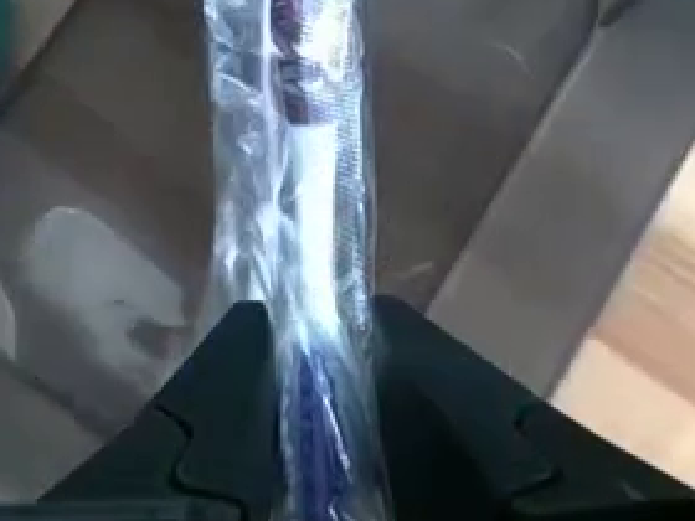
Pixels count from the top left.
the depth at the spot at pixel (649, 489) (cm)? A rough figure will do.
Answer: About 6 cm
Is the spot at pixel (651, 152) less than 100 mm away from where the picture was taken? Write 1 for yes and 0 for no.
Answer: 0
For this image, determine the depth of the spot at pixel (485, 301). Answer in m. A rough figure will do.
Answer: About 0.20 m
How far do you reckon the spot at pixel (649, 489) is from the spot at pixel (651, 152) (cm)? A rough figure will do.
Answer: About 17 cm
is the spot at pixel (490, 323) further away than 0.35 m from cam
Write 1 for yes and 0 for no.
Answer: 0
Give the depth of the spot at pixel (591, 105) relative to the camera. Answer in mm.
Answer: About 211 mm
